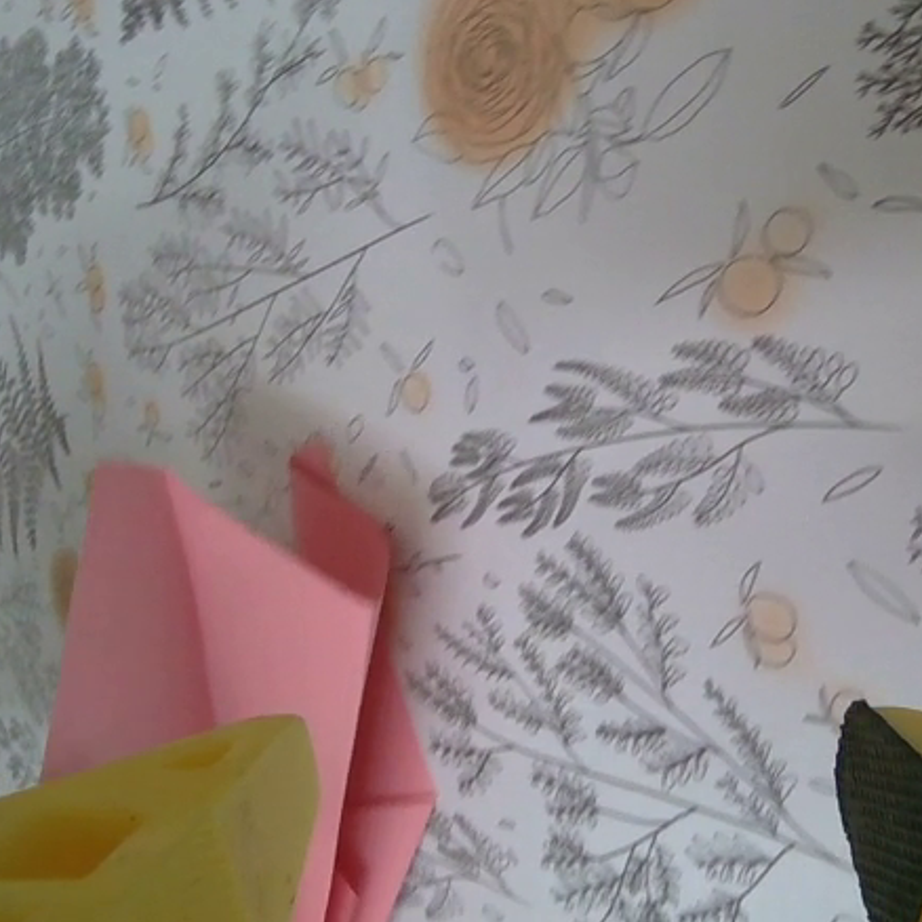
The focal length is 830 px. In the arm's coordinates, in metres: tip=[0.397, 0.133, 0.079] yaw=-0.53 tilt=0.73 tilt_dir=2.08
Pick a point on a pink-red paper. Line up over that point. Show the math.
Pink-red paper: at (203, 626)
Spot straight below the gripper: (808, 605)
Gap right in the picture ~ -0.144 m
Gap up in the picture ~ -0.022 m
Picture right, in the arm's axes = (cos(yaw), sin(yaw)) = (cos(-0.53), sin(-0.53)) = (0.863, -0.506)
Picture up, in the arm's axes = (-sin(yaw), cos(yaw)) = (0.506, 0.863)
Move = gap right * picture right + gap up * picture up = -0.144 * (0.863, -0.506) + (-0.022) * (0.506, 0.863) = (-0.135, 0.054) m
Target = tip + move = (0.397, 0.133) + (-0.135, 0.054) = (0.262, 0.187) m
Length of the move = sqrt((-0.135)**2 + 0.054**2) = 0.145 m
Already lined up (within 0.02 m)? 0.145 >= 0.02, so no
